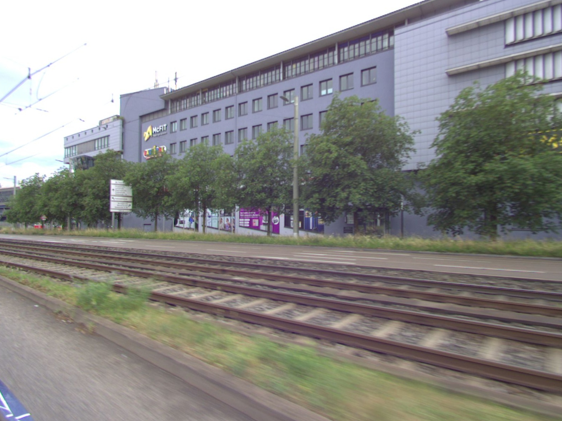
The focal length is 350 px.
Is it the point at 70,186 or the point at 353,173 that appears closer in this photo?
the point at 353,173

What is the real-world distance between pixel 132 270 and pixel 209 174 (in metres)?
25.0

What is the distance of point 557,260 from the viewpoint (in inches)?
608

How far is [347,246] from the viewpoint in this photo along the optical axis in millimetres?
21718

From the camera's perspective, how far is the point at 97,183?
44.4 meters

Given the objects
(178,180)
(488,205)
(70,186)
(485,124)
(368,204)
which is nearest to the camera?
(488,205)

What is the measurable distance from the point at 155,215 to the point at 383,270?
1456 inches

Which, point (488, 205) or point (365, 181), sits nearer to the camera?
point (488, 205)

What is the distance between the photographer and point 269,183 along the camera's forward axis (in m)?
28.7

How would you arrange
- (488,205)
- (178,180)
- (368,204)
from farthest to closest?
(178,180) > (368,204) > (488,205)

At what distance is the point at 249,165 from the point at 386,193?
38.1 feet

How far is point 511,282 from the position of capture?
793 cm

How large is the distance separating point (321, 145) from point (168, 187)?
21452 millimetres

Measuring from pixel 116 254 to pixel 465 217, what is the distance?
18.3 metres

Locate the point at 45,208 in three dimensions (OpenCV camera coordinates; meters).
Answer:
(-36.49, -0.27, 54.26)

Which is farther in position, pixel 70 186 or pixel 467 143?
pixel 70 186

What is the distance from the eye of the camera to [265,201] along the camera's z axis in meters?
29.4

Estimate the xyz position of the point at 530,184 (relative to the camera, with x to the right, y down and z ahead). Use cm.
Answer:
(1157, -118, 1667)

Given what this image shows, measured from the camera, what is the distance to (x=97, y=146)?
237 feet

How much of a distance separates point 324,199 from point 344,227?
14958 mm

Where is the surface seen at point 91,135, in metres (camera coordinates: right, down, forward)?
(-39.45, -15.15, 73.11)

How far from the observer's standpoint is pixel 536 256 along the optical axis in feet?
52.7

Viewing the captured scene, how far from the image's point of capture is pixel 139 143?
64.4 m
